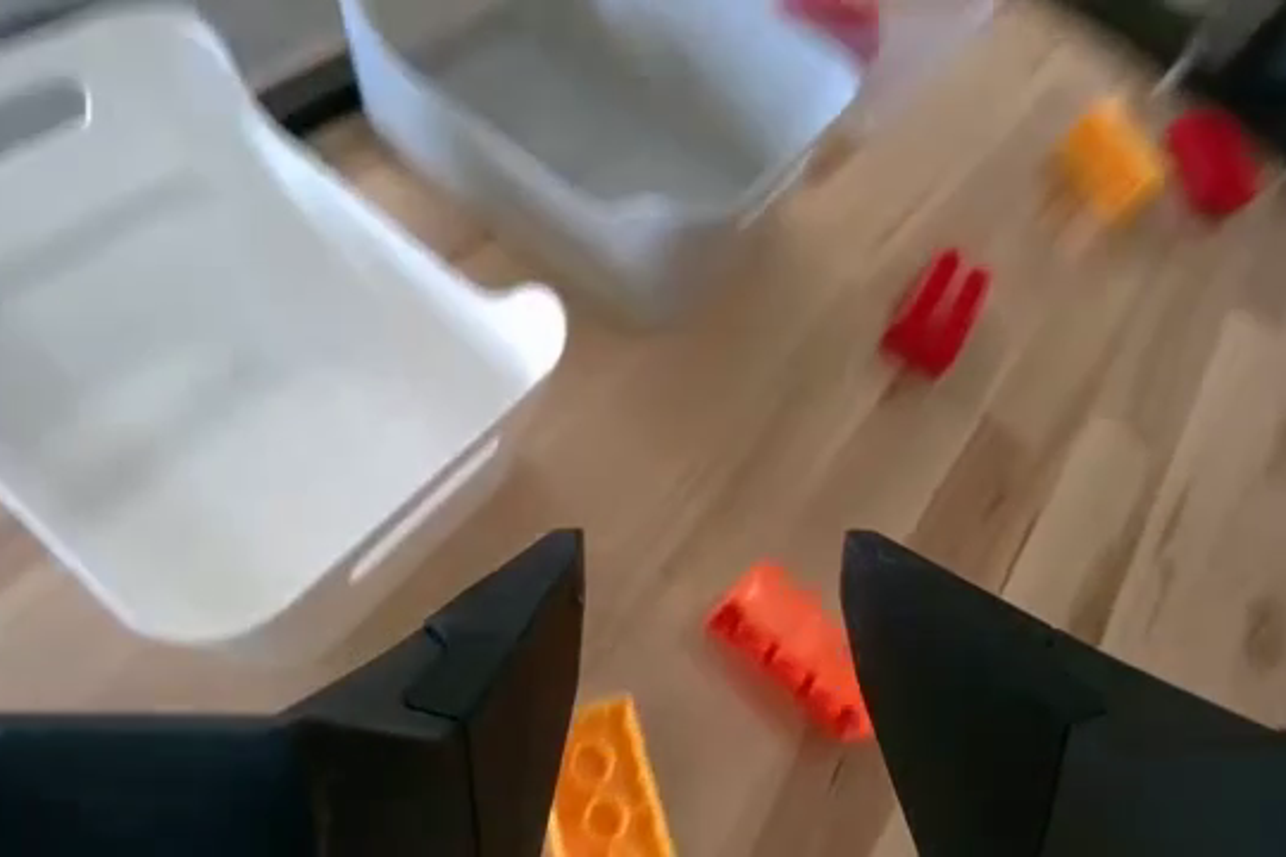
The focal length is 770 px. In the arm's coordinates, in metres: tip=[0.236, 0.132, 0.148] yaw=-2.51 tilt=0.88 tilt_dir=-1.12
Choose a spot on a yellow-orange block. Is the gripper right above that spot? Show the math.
Yellow-orange block: pixel (603, 777)
Going straight down, the gripper lands at: (588, 732)
Offset right in the image ≈ 0.005 m
Offset up in the image ≈ -0.014 m
Image right, in the arm's axes = (cos(yaw), sin(yaw)) = (cos(-2.51), sin(-2.51)) = (-0.807, -0.590)
Image up, in the arm's axes = (-sin(yaw), cos(yaw)) = (0.590, -0.807)
Move = offset right · image right + offset up · image up = 0.005 · (-0.807, -0.590) + (-0.014) · (0.590, -0.807) = (-0.012, 0.008) m
Goal = tip + move = (0.236, 0.132) + (-0.012, 0.008) = (0.224, 0.140) m
Length of the move = √((-0.012)² + 0.008²) = 0.014 m
Lined up (within 0.02 m)? 0.014 < 0.02, so yes
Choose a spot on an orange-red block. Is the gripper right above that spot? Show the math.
Orange-red block: pixel (789, 646)
Going straight down, the gripper lands at: (588, 732)
Offset right in the image ≈ 0.064 m
Offset up in the image ≈ 0.027 m
Image right, in the arm's axes = (cos(yaw), sin(yaw)) = (cos(-2.51), sin(-2.51)) = (-0.807, -0.590)
Image up, in the arm's axes = (-sin(yaw), cos(yaw)) = (0.590, -0.807)
Move = offset right · image right + offset up · image up = 0.064 · (-0.807, -0.590) + 0.027 · (0.590, -0.807) = (-0.036, -0.060) m
Goal = tip + move = (0.236, 0.132) + (-0.036, -0.060) = (0.200, 0.072) m
Length of the move = √((-0.036)² + (-0.060)²) = 0.070 m
Lined up (within 0.02 m)? 0.070 ≥ 0.02, so no
